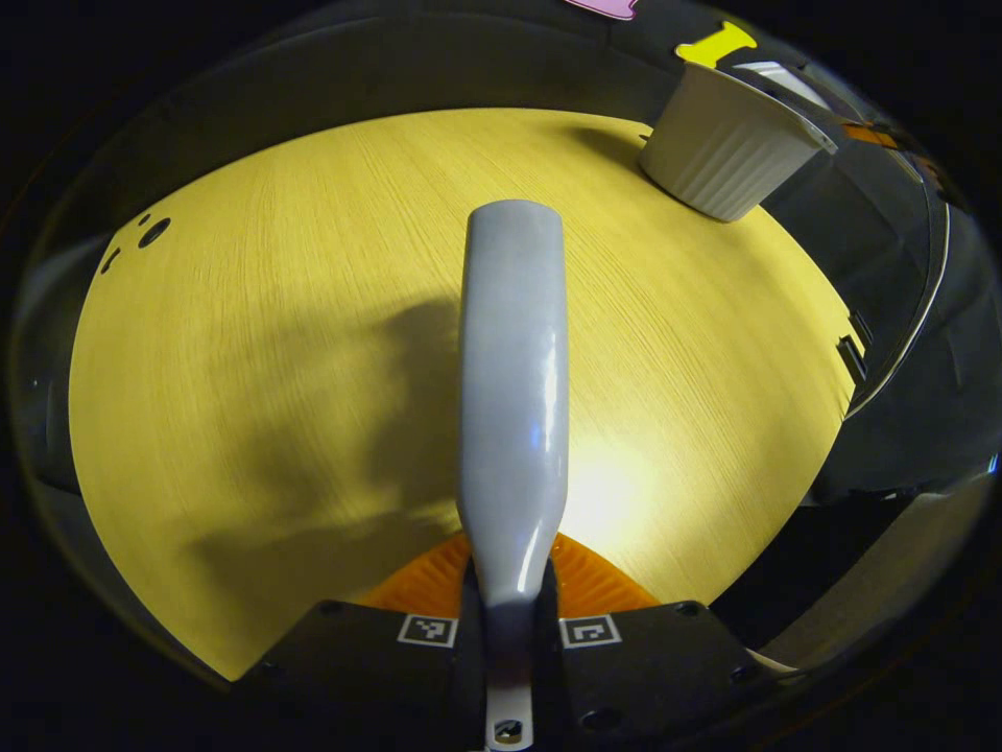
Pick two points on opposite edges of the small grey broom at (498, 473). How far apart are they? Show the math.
Real span ≈ 3.3 cm
Endpoints: (459, 473), (567, 475)
Span in pixels = √((567 - 459)² + (475 - 473)²) = 108 px
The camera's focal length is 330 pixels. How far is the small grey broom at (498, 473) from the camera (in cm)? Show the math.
Depth = focal length · real span / span in pixels = 330 · 3.3 / 108 = 10.1 cm
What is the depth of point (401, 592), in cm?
8.2
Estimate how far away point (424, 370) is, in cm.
16.8
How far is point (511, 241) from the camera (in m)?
0.108
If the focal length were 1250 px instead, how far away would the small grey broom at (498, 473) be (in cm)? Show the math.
Depth = focal length · real span / span in pixels = 1250 · 3.3 / 108 = 38.2 cm
